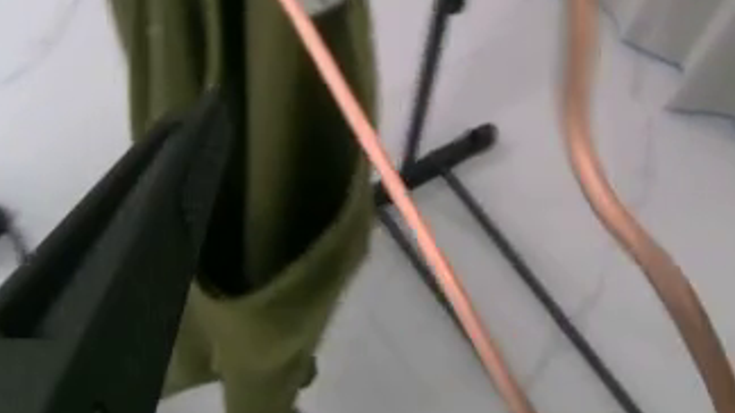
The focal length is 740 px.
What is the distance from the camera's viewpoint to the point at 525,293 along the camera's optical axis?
1.246 m

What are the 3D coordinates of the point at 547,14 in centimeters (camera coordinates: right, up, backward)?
(38.9, 41.7, -152.8)

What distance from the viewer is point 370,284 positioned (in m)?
1.230

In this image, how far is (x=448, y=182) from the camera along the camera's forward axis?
4.333 feet

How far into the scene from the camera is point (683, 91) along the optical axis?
53.69 inches

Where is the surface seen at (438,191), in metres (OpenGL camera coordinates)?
(0.128, 0.029, -1.319)

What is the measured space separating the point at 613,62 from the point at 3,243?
117.5cm

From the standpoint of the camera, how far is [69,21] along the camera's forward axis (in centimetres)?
141.5

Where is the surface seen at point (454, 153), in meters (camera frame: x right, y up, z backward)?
(0.158, 0.099, -1.320)

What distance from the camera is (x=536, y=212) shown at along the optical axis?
1316 mm

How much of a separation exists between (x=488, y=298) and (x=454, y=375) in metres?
0.140

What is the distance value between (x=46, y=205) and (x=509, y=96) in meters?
0.846

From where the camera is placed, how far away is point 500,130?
1389 millimetres

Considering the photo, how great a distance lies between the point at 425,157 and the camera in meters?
1.309

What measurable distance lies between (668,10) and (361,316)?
834mm

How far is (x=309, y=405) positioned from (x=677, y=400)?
0.592 metres

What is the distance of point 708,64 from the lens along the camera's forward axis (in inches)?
50.92
